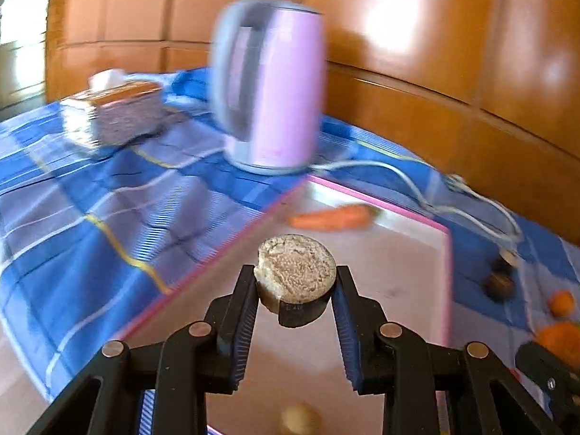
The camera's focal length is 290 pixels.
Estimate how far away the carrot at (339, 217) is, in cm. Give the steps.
Real size: about 10.4 cm
Edge pixels: (287, 222), (376, 214)
Size in pixels = sqrt((376 - 287)^2 + (222 - 214)^2) = 89 px
Depth = focal length * real size / size in pixels = 290 * 10.4 / 89 = 33.9 cm
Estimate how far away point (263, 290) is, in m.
0.106
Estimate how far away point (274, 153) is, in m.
0.405
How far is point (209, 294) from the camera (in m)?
0.220
